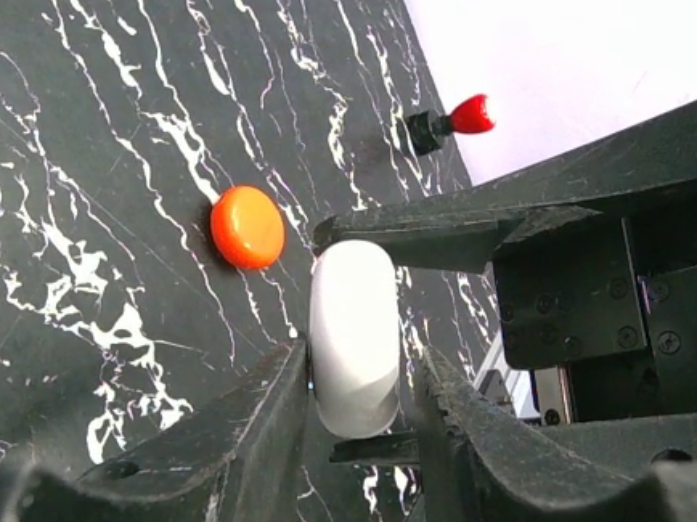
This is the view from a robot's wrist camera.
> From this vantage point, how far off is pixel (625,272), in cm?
18.2 cm
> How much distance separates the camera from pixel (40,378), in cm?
26.2 cm
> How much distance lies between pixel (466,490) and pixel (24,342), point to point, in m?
0.238 m
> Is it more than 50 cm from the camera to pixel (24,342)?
no
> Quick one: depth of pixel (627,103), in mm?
655 mm
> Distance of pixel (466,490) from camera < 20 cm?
yes
